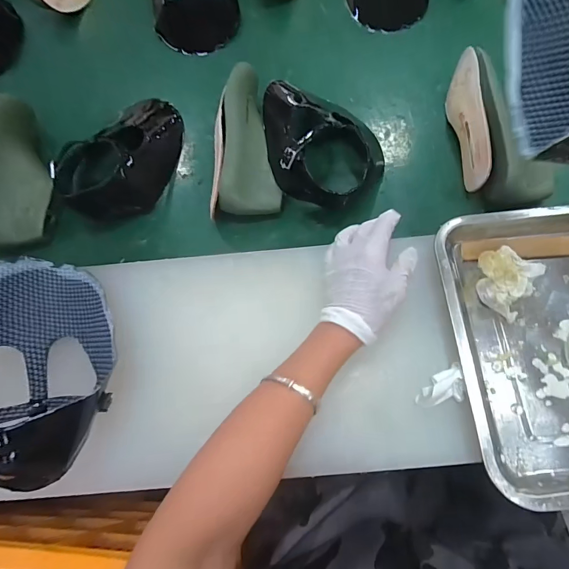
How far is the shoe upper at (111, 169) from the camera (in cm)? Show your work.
Edges: (59, 199), (183, 123)
Actual size ~ 20.2 cm
Size in pixels = sqrt((183 - 59)**2 + (199 - 123)**2) = 145 px
Focal length ~ 360 px
Distance = focal length * actual size / size in pixels = 360 * 20.2 / 145 = 50.2 cm
